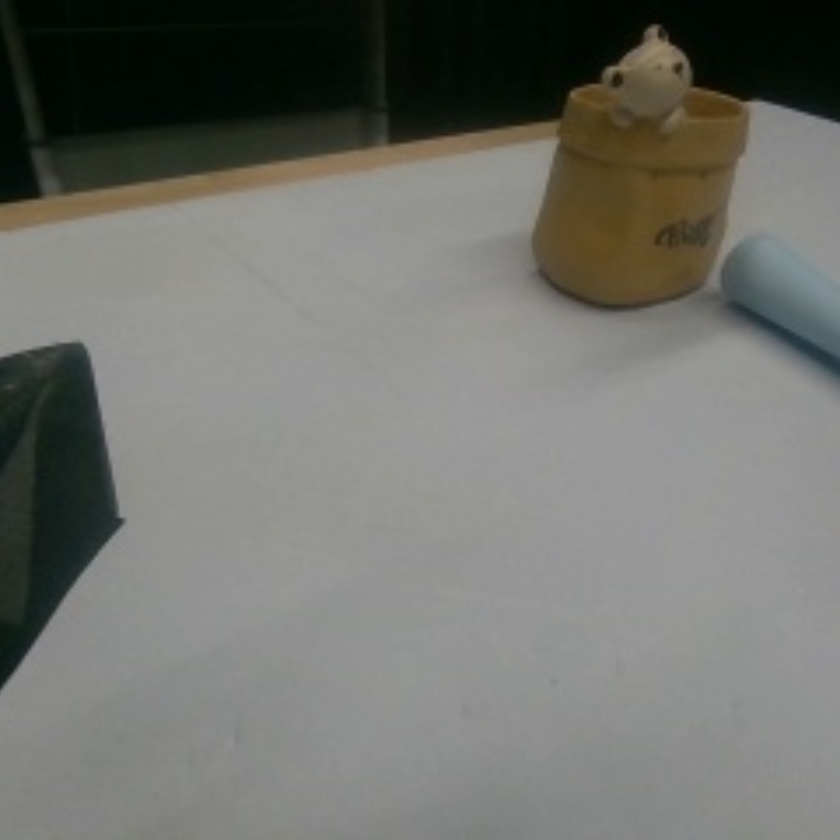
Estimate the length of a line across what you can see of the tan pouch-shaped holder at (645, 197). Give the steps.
Physical span ≈ 10.5 cm
Edge pixels: (557, 149), (731, 191)
Span in the image = √((731 − 557)² + (191 − 149)²) = 179 px
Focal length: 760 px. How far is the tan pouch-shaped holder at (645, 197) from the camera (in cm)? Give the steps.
Depth = focal length × physical span / span in the image = 760 × 10.5 / 179 = 44.6 cm
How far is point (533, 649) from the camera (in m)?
0.256
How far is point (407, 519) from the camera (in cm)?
30.8
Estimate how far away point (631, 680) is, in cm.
24.7
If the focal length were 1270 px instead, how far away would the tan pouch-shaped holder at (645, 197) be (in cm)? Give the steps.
Depth = focal length × physical span / span in the image = 1270 × 10.5 / 179 = 74.5 cm
